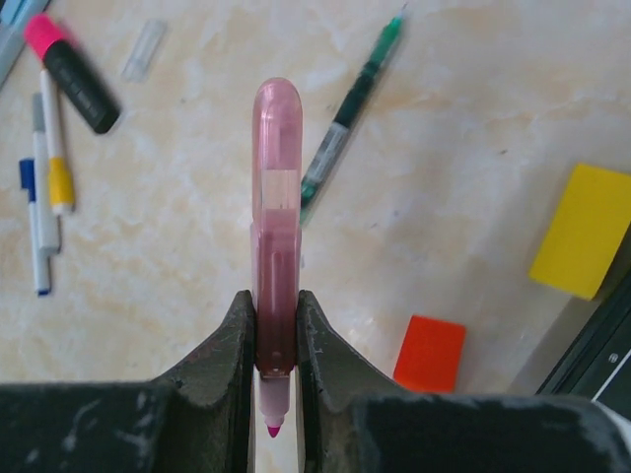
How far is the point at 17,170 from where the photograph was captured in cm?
32.8

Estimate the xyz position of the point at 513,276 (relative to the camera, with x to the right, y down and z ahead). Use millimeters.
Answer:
(88, 18, 194)

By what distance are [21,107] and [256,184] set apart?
0.323 metres

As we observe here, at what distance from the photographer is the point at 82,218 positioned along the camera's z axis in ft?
0.982

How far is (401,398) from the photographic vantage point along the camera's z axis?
0.111ft

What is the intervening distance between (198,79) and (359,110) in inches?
4.26

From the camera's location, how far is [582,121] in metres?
0.184

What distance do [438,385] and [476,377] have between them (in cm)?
2.3

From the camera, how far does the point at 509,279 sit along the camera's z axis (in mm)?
195

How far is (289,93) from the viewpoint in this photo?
0.106 m

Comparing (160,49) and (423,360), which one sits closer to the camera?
(423,360)

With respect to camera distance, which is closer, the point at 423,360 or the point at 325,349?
the point at 325,349

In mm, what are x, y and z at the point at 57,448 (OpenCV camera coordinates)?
(-19, 15, 30)

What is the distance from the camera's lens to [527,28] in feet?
0.631

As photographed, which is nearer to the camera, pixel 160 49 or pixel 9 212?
pixel 160 49

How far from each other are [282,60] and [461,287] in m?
0.154

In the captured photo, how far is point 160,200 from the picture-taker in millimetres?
272
